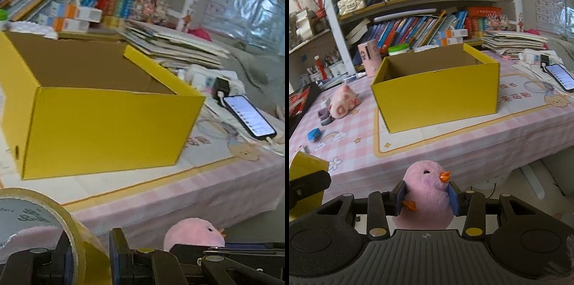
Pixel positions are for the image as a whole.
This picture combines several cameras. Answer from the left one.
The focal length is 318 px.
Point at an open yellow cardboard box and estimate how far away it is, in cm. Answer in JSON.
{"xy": [98, 109], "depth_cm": 35.1}
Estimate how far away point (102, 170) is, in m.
0.418
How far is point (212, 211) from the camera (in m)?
0.547
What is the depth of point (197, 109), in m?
0.431
